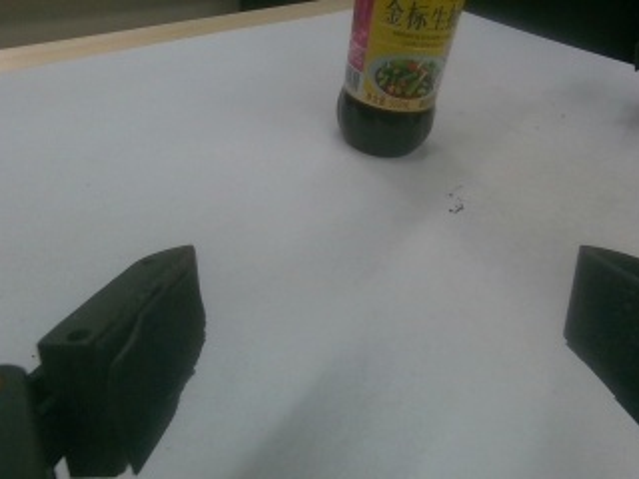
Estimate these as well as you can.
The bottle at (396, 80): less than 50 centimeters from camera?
Yep.
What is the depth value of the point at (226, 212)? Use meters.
0.228 meters.
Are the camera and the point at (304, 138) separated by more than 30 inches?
Nope.
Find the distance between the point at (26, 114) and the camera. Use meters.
0.279 meters.
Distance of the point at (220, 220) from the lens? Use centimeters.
22.2 centimeters.
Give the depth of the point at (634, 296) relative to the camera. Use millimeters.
73 millimeters.
